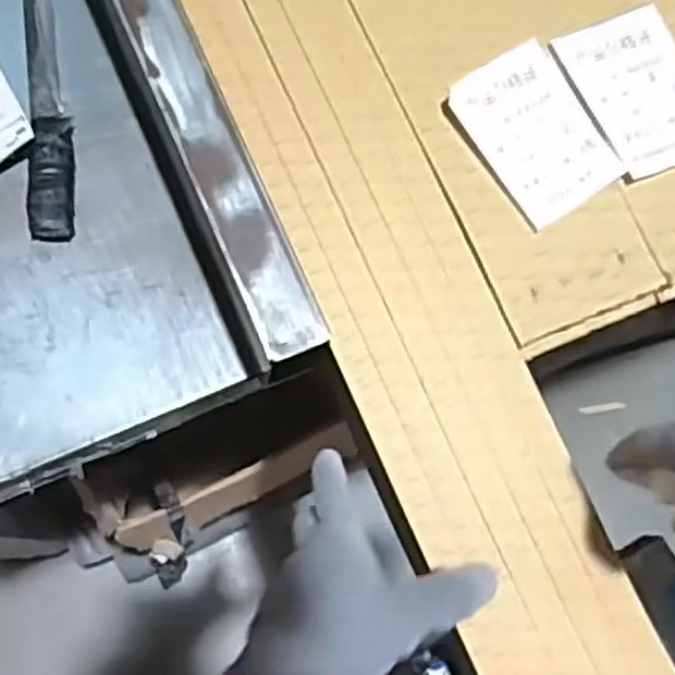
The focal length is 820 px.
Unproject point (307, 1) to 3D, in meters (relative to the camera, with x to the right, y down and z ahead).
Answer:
(-0.022, -0.213, 0.547)

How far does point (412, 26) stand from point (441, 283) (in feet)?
0.567

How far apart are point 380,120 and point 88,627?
1.054 metres

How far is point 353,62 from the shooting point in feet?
1.778

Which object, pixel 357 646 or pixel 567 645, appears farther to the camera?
pixel 567 645

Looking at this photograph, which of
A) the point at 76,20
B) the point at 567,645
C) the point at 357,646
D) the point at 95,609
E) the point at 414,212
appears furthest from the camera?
the point at 95,609

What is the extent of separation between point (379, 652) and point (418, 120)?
320 mm

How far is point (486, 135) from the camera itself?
0.530 m

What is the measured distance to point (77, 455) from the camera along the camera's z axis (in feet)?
1.701

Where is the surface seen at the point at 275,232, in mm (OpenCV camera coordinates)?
(-37, -60, 479)

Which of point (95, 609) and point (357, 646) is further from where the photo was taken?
point (95, 609)

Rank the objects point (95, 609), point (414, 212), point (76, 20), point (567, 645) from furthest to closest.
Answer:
1. point (95, 609)
2. point (76, 20)
3. point (414, 212)
4. point (567, 645)

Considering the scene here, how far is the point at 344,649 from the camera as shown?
37.9 centimetres

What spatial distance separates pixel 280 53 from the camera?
534 millimetres

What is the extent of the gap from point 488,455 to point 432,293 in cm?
10.1

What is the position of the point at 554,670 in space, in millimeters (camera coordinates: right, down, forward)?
(118, 185, 467)

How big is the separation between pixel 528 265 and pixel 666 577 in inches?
8.65

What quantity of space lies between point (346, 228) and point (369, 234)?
0.014m

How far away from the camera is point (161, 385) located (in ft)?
1.731

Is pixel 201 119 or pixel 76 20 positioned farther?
pixel 76 20

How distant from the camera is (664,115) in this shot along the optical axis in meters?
0.559

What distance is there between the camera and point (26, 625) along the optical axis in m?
1.222

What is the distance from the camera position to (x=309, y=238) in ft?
1.654
